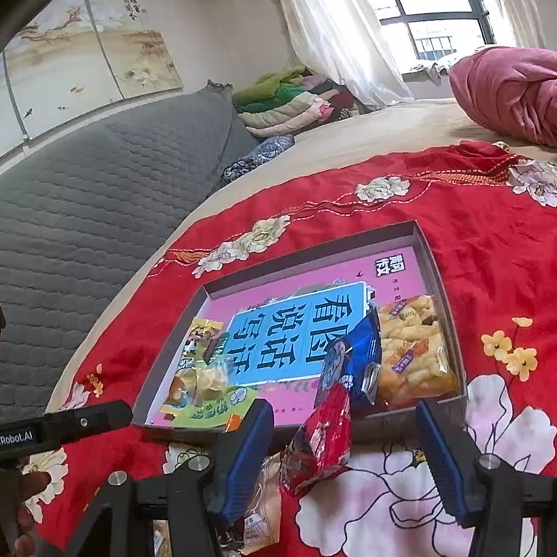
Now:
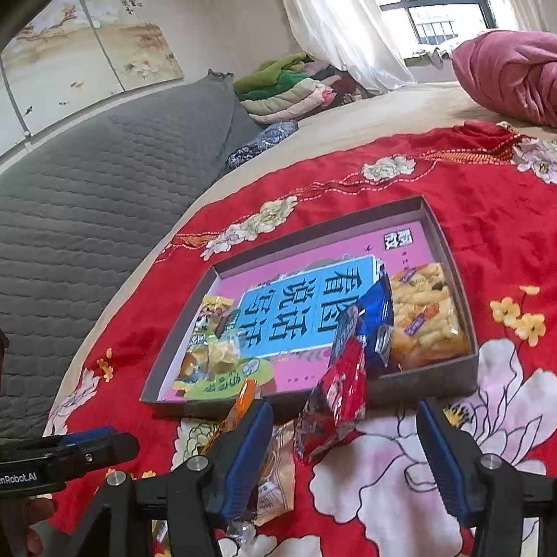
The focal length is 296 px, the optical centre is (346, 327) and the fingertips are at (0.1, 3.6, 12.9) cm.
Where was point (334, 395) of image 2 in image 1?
[317, 440]
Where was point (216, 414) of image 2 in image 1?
[203, 442]
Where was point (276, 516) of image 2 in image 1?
[262, 547]
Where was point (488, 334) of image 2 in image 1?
[478, 369]
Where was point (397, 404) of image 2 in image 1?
[384, 441]
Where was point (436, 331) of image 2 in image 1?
[425, 369]
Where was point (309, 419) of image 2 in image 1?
[294, 457]
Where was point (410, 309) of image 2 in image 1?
[399, 345]
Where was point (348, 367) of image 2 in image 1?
[332, 414]
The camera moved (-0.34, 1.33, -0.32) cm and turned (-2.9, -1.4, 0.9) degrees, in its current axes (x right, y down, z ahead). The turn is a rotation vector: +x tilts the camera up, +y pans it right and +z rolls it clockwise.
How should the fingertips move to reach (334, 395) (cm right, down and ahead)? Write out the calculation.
In image 1: (317, 440)
Lens distortion: too large to triangulate
Depth ≈ 12.5 cm
Right of the camera = (x - centre x) * depth / focal length = (334 - 346) * 12.5 / 296 = -0.5 cm
Down from the camera = (y - centre y) * depth / focal length = (395 - 327) * 12.5 / 296 = 2.9 cm
Offset = (right, down, depth) - fingertips = (-0.5, 2.9, 12.5) - (0.1, 3.6, 12.9) = (-0.6, -0.7, -0.4) cm
Between the fingers? yes
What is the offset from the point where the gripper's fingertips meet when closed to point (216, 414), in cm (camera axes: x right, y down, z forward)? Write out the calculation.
In image 1: (203, 442)
Lens distortion: too large to triangulate
Depth ≈ 21.9 cm
Right of the camera ≈ -10.7 cm
Down from the camera ≈ 7.2 cm
Offset = (right, down, depth) - fingertips = (-10.7, 7.2, 21.9) - (0.1, 3.6, 12.9) = (-10.8, 3.6, 9.0) cm
Between the fingers? no
